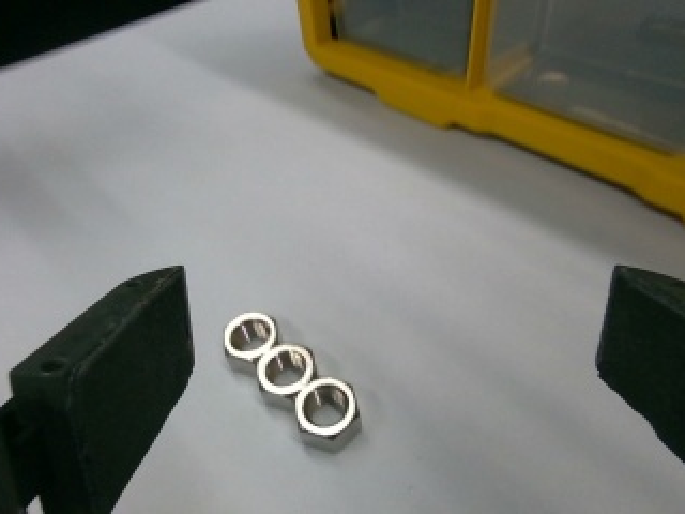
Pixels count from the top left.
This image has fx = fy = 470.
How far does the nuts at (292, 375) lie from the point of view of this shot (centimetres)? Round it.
Around 17 centimetres
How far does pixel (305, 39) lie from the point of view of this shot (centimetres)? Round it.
Around 33 centimetres
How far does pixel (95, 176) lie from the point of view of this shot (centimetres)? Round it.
Around 28 centimetres
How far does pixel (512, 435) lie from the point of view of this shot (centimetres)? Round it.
Around 15 centimetres
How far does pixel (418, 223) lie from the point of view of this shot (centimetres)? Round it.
Around 22 centimetres
